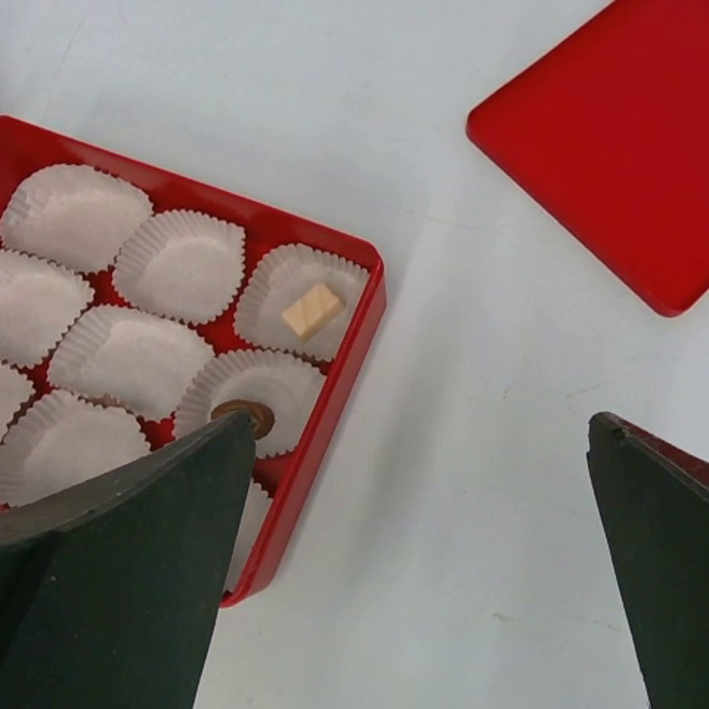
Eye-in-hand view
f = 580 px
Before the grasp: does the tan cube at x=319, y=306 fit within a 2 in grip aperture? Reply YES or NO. YES.
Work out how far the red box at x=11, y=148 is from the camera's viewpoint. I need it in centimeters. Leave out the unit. 34.5
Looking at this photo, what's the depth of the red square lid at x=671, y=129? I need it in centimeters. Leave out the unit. 41.1
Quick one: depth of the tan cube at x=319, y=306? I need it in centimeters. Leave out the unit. 35.1
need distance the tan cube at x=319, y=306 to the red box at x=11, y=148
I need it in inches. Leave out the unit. 8.2
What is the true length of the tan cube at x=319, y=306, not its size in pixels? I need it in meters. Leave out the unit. 0.032
